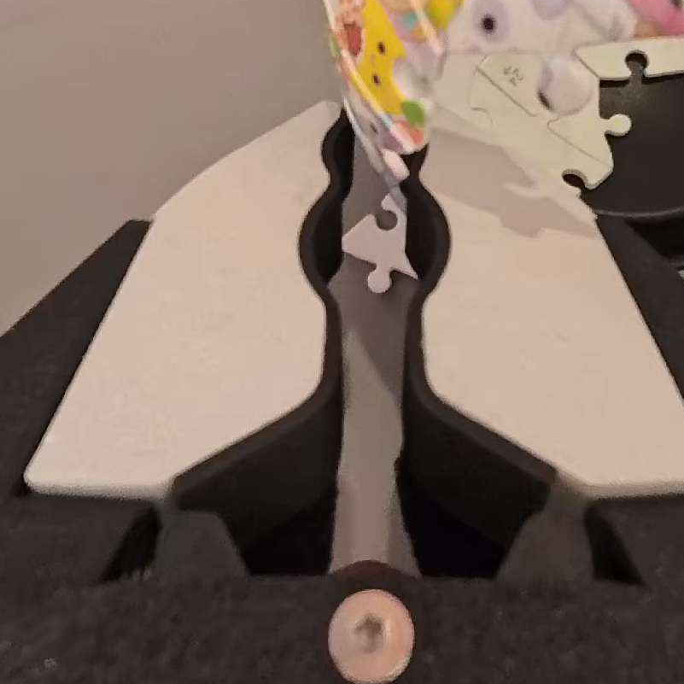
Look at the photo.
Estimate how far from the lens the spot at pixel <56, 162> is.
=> ~19.8 cm
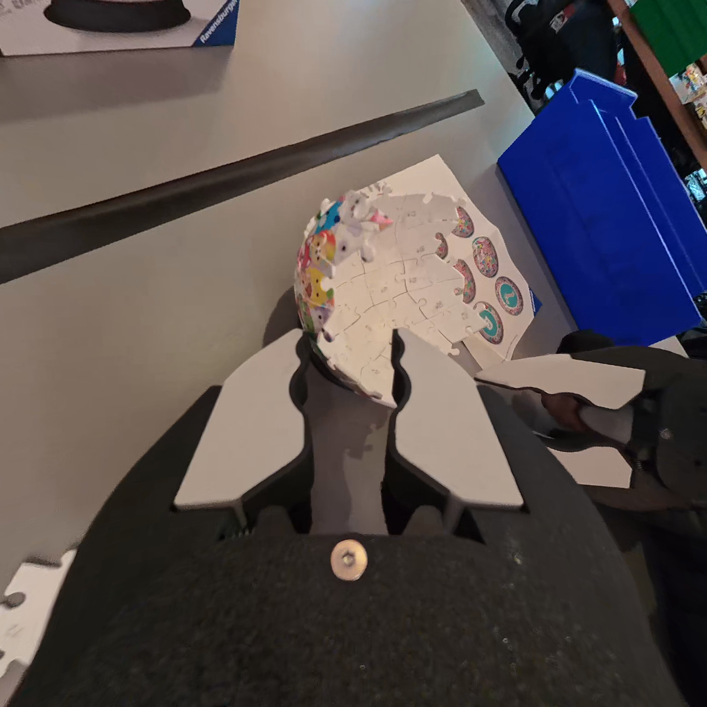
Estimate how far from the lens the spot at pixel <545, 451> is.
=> ~7.2 cm
